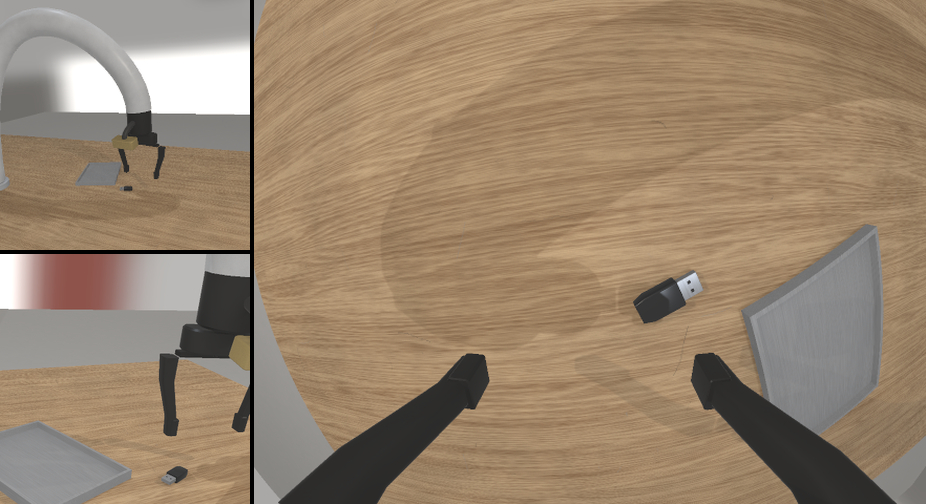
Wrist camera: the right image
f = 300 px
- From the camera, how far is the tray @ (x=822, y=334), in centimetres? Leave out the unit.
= 16.7
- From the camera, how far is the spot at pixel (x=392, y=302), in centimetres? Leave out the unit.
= 15.9
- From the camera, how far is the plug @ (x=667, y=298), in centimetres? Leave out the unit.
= 15.1
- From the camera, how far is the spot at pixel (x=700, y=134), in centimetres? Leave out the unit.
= 14.4
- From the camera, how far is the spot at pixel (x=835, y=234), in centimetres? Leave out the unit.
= 15.6
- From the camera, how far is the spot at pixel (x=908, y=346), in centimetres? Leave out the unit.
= 18.2
